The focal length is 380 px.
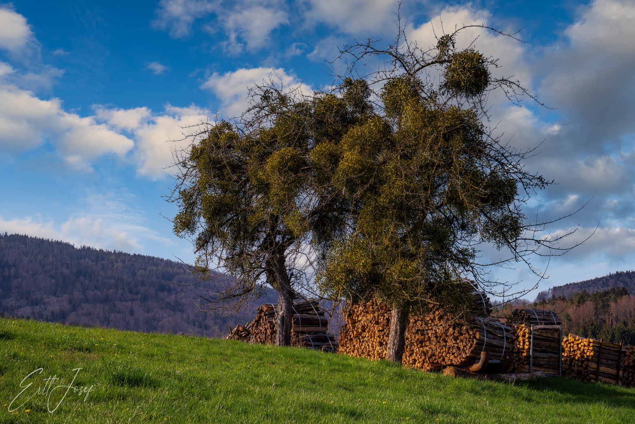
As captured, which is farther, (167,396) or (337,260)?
(337,260)

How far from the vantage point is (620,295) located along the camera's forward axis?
3071 inches

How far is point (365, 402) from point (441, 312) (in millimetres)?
6540

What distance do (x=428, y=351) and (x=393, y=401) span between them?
19.9 feet

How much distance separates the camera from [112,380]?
5.66 metres

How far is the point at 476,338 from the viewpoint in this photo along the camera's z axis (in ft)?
37.7

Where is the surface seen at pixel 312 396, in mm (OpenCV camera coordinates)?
(-75, 3024, 6316)

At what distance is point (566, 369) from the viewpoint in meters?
16.0

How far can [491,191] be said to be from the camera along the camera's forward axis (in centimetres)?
1039

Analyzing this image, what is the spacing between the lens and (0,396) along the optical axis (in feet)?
15.7

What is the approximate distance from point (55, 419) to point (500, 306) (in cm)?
1003

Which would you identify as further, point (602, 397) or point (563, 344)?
point (563, 344)

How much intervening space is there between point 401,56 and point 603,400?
1183 cm

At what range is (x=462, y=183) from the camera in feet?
32.5

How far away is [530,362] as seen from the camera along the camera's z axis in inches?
551

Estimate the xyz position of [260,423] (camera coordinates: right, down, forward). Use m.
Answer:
(-0.73, 2.68, 4.89)

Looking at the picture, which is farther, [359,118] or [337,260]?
[359,118]

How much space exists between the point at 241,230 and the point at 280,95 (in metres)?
5.47

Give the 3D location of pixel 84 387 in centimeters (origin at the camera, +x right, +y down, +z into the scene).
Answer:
(-323, 243, 533)

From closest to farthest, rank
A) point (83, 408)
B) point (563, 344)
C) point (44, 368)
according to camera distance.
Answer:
1. point (83, 408)
2. point (44, 368)
3. point (563, 344)

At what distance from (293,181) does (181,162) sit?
20.9 ft

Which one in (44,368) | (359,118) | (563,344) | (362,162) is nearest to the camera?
(44,368)

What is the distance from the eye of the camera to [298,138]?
14.2 metres
